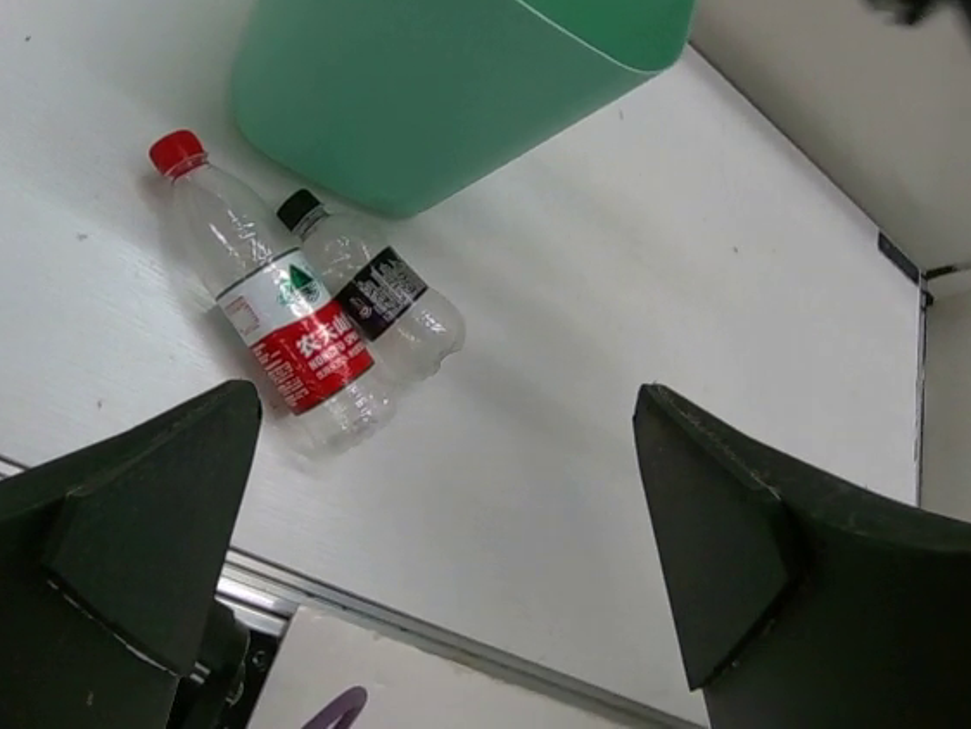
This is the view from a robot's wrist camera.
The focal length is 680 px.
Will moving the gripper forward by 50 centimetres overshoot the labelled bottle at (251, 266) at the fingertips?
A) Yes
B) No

A) Yes

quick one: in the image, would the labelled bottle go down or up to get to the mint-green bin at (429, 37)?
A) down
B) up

B) up

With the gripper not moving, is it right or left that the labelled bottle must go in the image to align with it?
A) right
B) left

A) right

